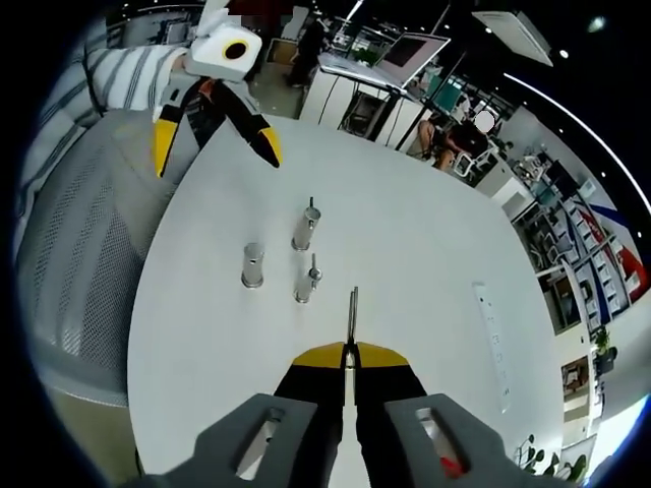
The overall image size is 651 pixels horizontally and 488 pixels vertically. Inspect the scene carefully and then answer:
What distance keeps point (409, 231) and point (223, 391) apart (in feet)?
1.28

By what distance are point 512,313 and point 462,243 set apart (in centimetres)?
24.2

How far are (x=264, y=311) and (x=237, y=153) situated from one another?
0.30 m

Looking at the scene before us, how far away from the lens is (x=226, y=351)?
181 millimetres

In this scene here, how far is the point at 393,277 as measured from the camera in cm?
32.0

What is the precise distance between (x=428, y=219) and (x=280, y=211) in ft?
1.06

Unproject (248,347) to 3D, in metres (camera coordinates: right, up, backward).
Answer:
(-0.094, -0.102, -0.193)

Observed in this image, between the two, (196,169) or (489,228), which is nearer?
(196,169)

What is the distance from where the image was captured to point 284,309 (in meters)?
0.23

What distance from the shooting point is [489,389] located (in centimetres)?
26.1

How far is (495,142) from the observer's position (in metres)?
3.06

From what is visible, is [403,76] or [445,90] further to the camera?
[445,90]

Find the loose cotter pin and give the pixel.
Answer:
[353, 315]

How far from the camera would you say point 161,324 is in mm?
161

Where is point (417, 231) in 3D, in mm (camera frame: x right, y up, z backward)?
(155, 35, -409)

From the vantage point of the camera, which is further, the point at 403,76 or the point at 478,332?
the point at 403,76

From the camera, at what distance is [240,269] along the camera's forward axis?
0.24m

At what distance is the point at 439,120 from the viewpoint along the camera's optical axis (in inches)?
73.48
